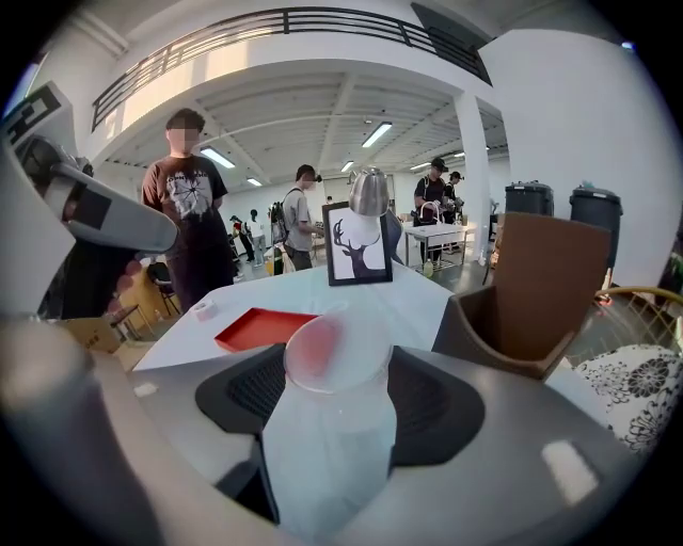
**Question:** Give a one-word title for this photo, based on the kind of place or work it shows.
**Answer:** Robotics

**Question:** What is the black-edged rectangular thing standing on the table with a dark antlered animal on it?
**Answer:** A framed deer picture

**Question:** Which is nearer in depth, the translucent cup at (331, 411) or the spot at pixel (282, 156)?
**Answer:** The translucent cup at (331, 411)

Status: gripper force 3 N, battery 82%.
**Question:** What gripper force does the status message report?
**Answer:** The reported gripper force is 3 N.

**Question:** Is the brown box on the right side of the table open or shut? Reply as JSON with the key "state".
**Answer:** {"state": "open"}

